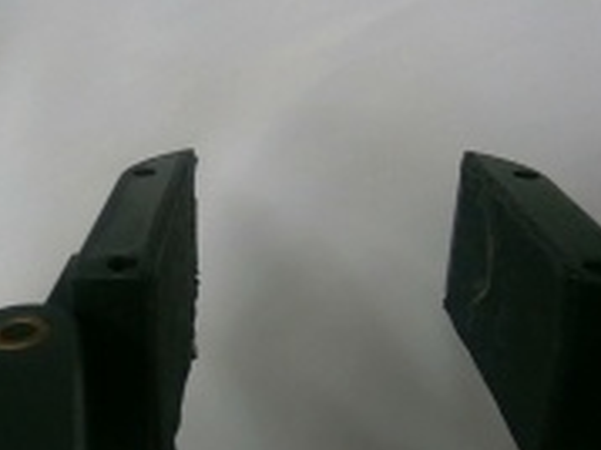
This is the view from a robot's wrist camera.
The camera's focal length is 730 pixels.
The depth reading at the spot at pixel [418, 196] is 17 centimeters.
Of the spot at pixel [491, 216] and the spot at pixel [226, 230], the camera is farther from the spot at pixel [226, 230].
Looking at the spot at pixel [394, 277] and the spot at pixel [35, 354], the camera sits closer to the spot at pixel [35, 354].
